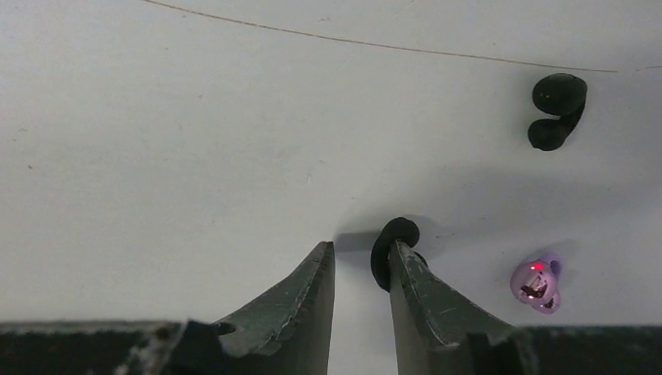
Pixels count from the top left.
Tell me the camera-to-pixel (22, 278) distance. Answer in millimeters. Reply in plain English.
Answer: The depth is 139 millimeters.
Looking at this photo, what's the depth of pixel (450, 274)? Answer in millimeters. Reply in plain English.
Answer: Close to 171 millimeters.
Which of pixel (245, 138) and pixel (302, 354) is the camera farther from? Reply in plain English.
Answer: It would be pixel (245, 138).
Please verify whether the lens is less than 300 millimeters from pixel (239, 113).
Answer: yes
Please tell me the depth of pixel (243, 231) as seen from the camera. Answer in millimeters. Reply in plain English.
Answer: Somewhere near 146 millimeters.
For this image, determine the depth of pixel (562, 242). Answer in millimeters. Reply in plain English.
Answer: It's about 175 millimeters away.
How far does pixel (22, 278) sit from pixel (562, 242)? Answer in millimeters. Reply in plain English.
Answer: They're about 203 millimeters apart.
